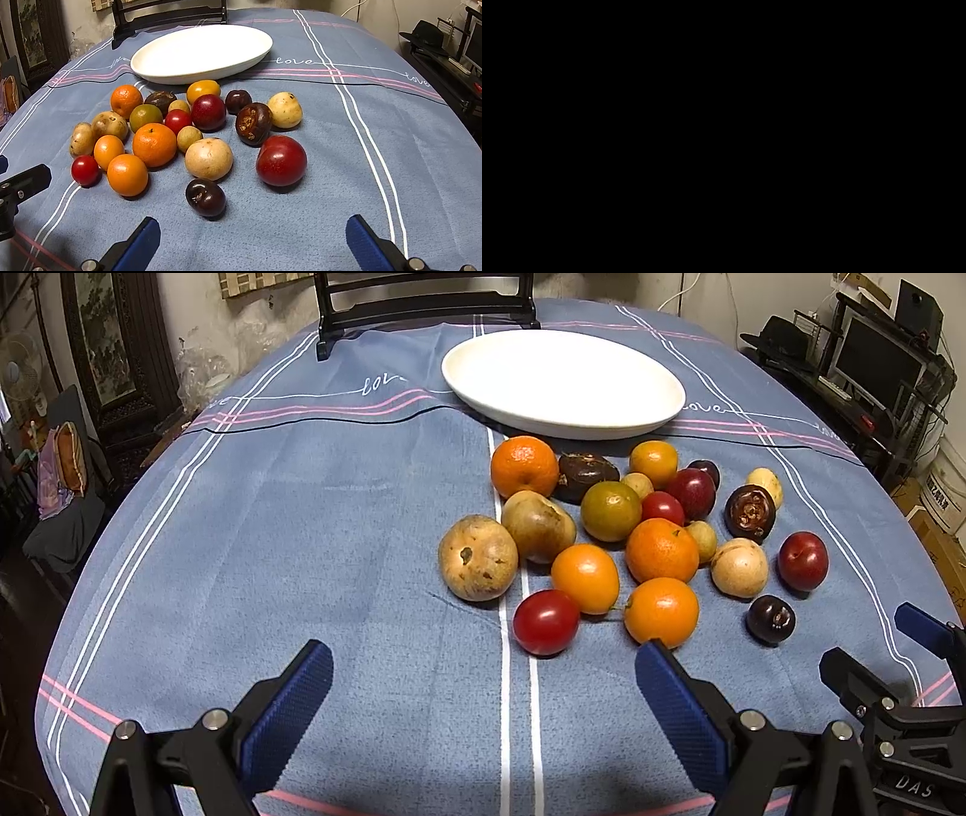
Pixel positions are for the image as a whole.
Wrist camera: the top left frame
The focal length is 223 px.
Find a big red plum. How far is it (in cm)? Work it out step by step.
Pixel: (281, 160)
Edges: (275, 187), (288, 137)
Span in the image = sqrt((288 - 275)**2 + (187 - 137)**2) = 52 px
Actual span ~ 4.2 cm
Distance from the camera = focal length * actual span / span in the image = 223 * 4.2 / 52 = 18.0 cm
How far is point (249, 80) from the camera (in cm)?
31.5
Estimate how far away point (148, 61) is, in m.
0.36
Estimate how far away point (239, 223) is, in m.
0.16
